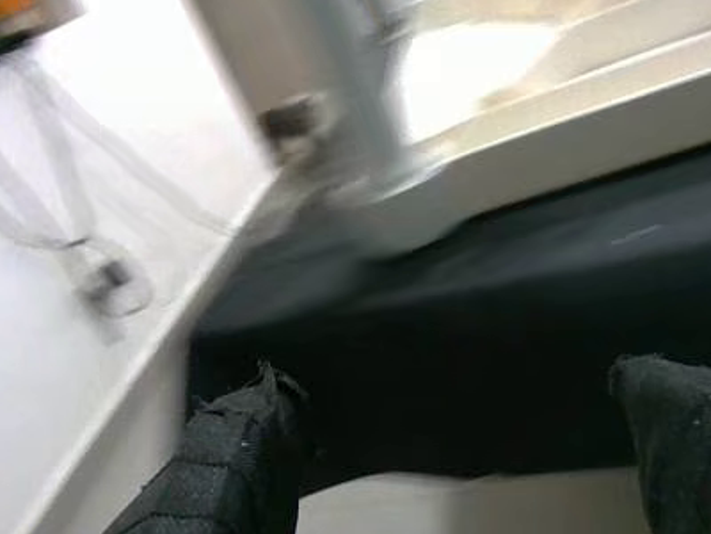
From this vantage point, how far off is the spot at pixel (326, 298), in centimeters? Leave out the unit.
29.7

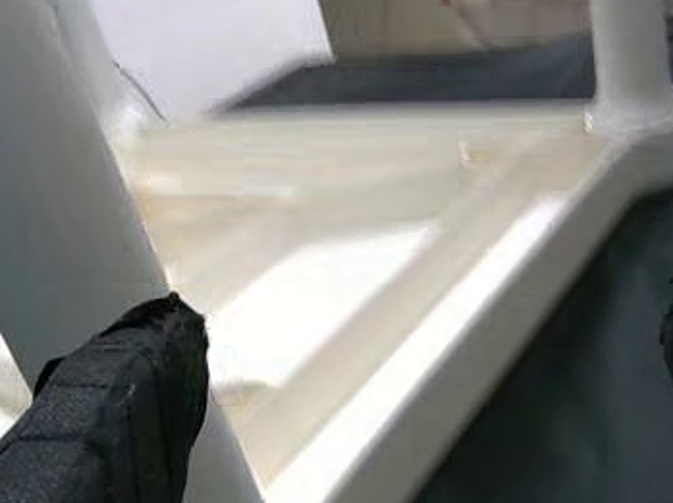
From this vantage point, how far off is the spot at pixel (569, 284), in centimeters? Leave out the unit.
33.3

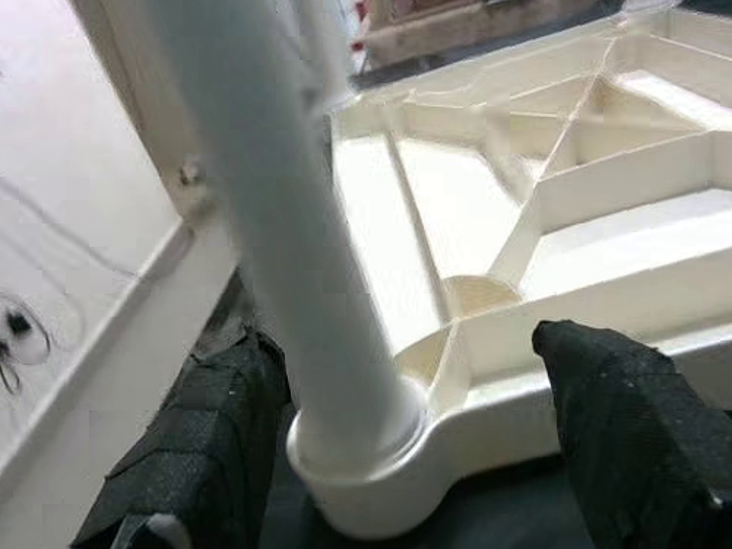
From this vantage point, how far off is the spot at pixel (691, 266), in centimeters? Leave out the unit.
18.2

